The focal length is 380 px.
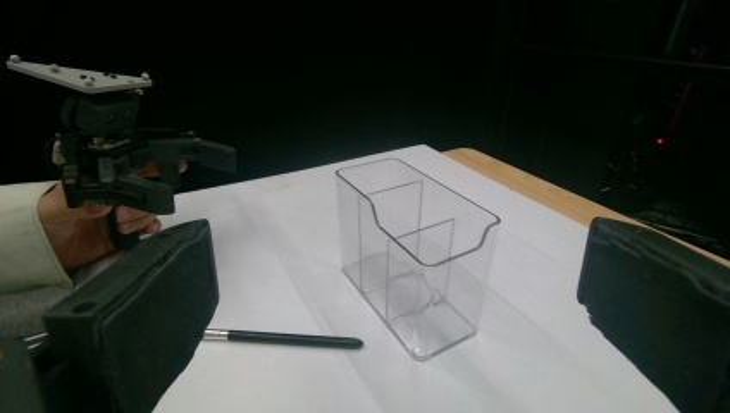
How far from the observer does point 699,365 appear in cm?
6.2

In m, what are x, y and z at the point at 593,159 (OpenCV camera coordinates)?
(0.889, -0.183, 1.446)

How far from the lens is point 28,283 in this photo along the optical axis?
345 millimetres

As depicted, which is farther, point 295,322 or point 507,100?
point 507,100

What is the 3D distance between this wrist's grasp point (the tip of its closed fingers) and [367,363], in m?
0.188

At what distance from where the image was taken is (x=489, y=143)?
1520mm

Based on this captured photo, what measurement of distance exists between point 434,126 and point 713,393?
1371mm

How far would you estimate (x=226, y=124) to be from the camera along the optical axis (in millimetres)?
954

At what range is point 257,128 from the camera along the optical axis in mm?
1004

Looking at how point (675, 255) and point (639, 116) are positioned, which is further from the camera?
point (639, 116)

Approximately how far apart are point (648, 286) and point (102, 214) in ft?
1.298

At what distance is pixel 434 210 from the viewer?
0.976 feet

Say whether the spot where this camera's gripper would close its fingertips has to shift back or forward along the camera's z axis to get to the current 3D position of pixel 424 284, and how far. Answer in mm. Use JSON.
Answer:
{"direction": "forward", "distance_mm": 119}

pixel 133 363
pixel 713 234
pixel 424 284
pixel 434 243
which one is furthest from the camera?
pixel 713 234

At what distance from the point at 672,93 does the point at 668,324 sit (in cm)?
207.0

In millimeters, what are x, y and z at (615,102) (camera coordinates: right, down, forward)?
(901, -373, 1333)

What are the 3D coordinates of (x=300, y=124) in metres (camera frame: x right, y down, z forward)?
(-0.183, -0.233, 1.071)

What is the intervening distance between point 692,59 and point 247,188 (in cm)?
193.2

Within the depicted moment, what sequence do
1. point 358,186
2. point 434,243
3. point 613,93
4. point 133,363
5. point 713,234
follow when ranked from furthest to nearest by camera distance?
point 713,234, point 613,93, point 358,186, point 434,243, point 133,363

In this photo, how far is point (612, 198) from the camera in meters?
1.615

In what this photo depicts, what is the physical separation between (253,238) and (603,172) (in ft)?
4.900

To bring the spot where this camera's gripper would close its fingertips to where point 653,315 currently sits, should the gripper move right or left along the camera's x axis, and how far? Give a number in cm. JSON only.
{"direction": "right", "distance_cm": 4.5}

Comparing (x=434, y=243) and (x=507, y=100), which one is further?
(x=507, y=100)

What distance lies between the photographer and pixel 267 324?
0.300 m

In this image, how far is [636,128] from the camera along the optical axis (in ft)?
5.143

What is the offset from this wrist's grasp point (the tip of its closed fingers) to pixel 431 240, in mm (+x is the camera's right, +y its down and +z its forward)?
(39, 18, 157)

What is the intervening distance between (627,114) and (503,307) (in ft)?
5.334
